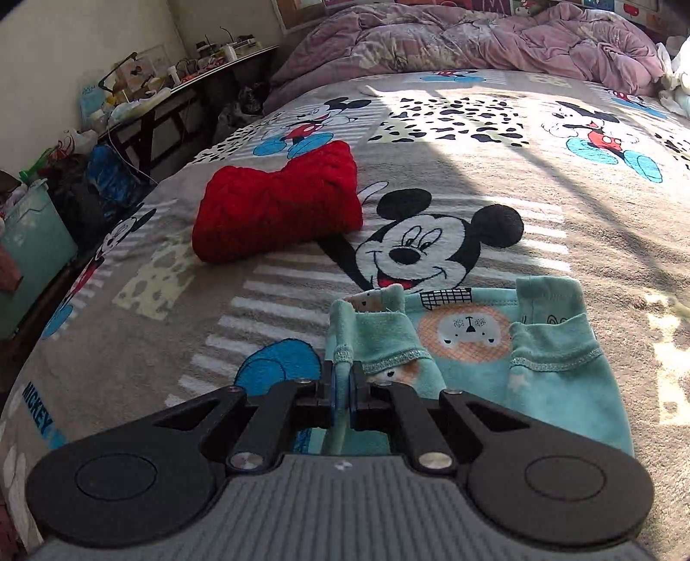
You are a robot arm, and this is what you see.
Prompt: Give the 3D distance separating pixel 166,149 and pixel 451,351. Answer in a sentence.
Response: The segment joining pixel 166,149 and pixel 451,351 has a length of 1930mm.

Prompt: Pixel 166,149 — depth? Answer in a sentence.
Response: The distance from the camera to pixel 166,149 is 1542mm.

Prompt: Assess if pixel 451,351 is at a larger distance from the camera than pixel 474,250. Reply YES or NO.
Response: NO.

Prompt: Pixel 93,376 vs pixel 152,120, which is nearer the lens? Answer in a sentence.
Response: Out of pixel 93,376 and pixel 152,120, closest to the camera is pixel 93,376.

